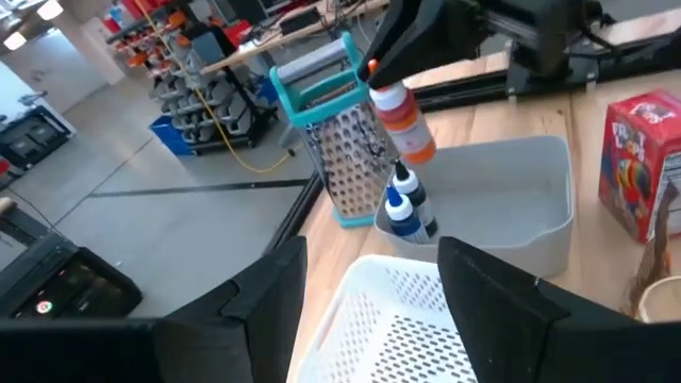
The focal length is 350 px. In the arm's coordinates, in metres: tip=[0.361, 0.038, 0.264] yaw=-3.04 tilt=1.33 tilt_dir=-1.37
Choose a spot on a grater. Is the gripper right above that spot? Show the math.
Grater: pixel (330, 110)
Where the gripper would land: below the picture
Offset right in the picture ≈ -0.053 m
Offset up in the picture ≈ 0.321 m
Picture right, in the arm's axes = (cos(yaw), sin(yaw)) = (cos(-3.04), sin(-3.04)) = (-0.995, -0.101)
Picture up, in the arm's axes = (-sin(yaw), cos(yaw)) = (0.101, -0.995)
Move = offset right × picture right + offset up × picture up = -0.053 × (-0.995, -0.101) + 0.321 × (0.101, -0.995) = (0.085, -0.314) m
Goal = tip + move = (0.361, 0.038) + (0.085, -0.314) = (0.446, -0.276) m
Length of the move = √(0.085² + (-0.314)²) = 0.325 m
Lined up (within 0.02 m)? 0.325 ≥ 0.02, so no
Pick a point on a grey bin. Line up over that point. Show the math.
Grey bin: pixel (497, 184)
Where the gripper would land: below the picture
Offset right in the picture ≈ 0.111 m
Offset up in the picture ≈ 0.293 m
Picture right, in the arm's axes = (cos(yaw), sin(yaw)) = (cos(-3.04), sin(-3.04)) = (-0.995, -0.101)
Picture up, in the arm's axes = (-sin(yaw), cos(yaw)) = (0.101, -0.995)
Move = offset right × picture right + offset up × picture up = 0.111 × (-0.995, -0.101) + 0.293 × (0.101, -0.995) = (-0.081, -0.303) m
Goal = tip + move = (0.361, 0.038) + (-0.081, -0.303) = (0.280, -0.265) m
Length of the move = √((-0.081)² + (-0.303)²) = 0.314 m
Lined up before moving (within 0.02 m)? 0.314 ≥ 0.02, so no
